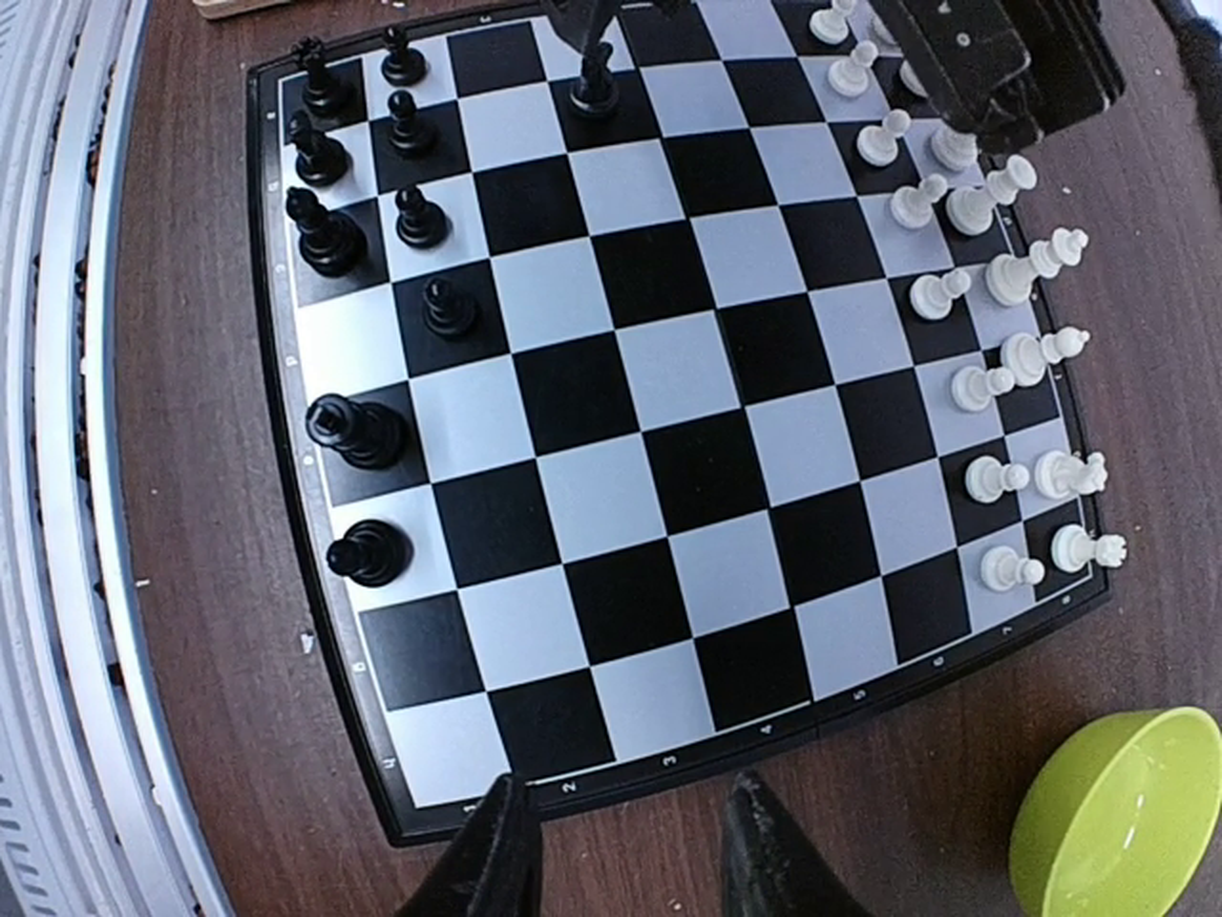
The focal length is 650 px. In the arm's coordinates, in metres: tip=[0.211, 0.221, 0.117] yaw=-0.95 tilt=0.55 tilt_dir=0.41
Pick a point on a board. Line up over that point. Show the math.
Board: at (680, 505)
Where the gripper would land: (591, 679)
Error right in the picture ≈ 0.027 m
Error up in the picture ≈ 0.051 m
Picture right, in the arm's axes = (cos(yaw), sin(yaw)) = (cos(-0.95), sin(-0.95)) = (0.582, -0.813)
Picture up, in the arm's axes = (-sin(yaw), cos(yaw)) = (0.813, 0.582)
Move = error right × picture right + error up × picture up = 0.027 × (0.582, -0.813) + 0.051 × (0.813, 0.582) = (0.057, 0.008) m
Target = tip + move = (0.211, 0.221) + (0.057, 0.008) = (0.268, 0.229) m
Length of the move = √(0.057² + 0.008²) = 0.058 m
Lined up before moving (within 0.02 m)? 0.058 ≥ 0.02, so no
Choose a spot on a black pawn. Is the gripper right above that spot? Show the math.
Black pawn: at (371, 554)
Where the gripper would land: (591, 679)
Error right in the picture ≈ -0.059 m
Error up in the picture ≈ 0.037 m
Picture right, in the arm's axes = (cos(yaw), sin(yaw)) = (cos(-0.95), sin(-0.95)) = (0.582, -0.813)
Picture up, in the arm's axes = (-sin(yaw), cos(yaw)) = (0.813, 0.582)
Move = error right × picture right + error up × picture up = -0.059 × (0.582, -0.813) + 0.037 × (0.813, 0.582) = (-0.004, 0.070) m
Target = tip + move = (0.211, 0.221) + (-0.004, 0.070) = (0.207, 0.291) m
Length of the move = √((-0.004)² + 0.070²) = 0.070 m
Lined up (within 0.02 m)? 0.070 ≥ 0.02, so no
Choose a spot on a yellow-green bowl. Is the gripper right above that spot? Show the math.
Yellow-green bowl: at (1117, 816)
Where the gripper would land: (591, 679)
Error right in the picture ≈ 0.232 m
Error up in the picture ≈ -0.097 m
Picture right, in the arm's axes = (cos(yaw), sin(yaw)) = (cos(-0.95), sin(-0.95)) = (0.582, -0.813)
Picture up, in the arm's axes = (-sin(yaw), cos(yaw)) = (0.813, 0.582)
Move = error right × picture right + error up × picture up = 0.232 × (0.582, -0.813) + (-0.097) × (0.813, 0.582) = (0.056, -0.245) m
Target = tip + move = (0.211, 0.221) + (0.056, -0.245) = (0.267, -0.024) m
Length of the move = √(0.056² + (-0.245)²) = 0.251 m
Lined up (within 0.02 m)? 0.251 ≥ 0.02, so no
